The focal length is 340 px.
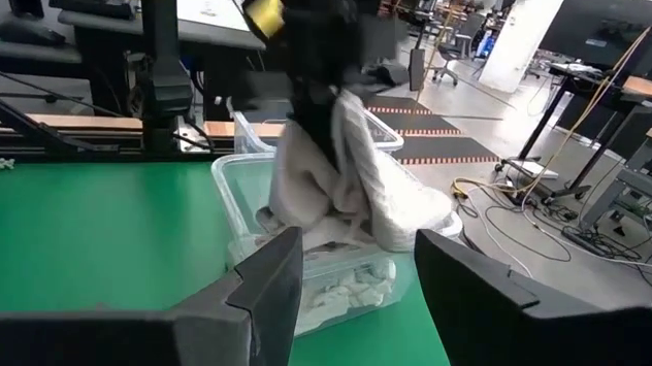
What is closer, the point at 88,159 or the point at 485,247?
the point at 88,159

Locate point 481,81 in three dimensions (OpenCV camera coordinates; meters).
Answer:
(2.544, -1.656, 5.424)

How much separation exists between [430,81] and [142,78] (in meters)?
5.275

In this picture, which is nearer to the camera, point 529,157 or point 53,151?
point 53,151

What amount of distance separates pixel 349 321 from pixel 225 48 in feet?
2.632

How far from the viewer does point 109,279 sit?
0.389 meters

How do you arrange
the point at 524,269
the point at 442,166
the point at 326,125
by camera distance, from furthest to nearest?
the point at 442,166, the point at 524,269, the point at 326,125

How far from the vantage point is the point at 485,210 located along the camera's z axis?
2.423 m

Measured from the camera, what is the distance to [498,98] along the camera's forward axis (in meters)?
5.075

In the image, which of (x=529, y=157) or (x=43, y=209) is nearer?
(x=43, y=209)

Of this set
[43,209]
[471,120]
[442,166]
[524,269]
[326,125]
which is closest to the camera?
[326,125]

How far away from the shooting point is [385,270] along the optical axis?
345 millimetres

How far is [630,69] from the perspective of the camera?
2163 mm

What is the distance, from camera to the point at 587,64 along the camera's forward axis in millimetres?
2392

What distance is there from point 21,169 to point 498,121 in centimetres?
473.3

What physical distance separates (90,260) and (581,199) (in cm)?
335.5

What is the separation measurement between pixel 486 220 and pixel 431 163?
2.440 feet

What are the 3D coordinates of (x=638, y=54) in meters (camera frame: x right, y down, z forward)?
(2.002, -0.828, 2.101)

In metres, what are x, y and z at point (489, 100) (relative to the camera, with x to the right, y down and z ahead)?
(2.494, -1.258, 5.047)

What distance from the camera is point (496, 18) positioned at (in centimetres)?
499.2

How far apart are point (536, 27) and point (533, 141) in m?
2.709

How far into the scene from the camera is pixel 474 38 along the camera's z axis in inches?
204.88

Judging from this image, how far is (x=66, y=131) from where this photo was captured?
23.73 inches
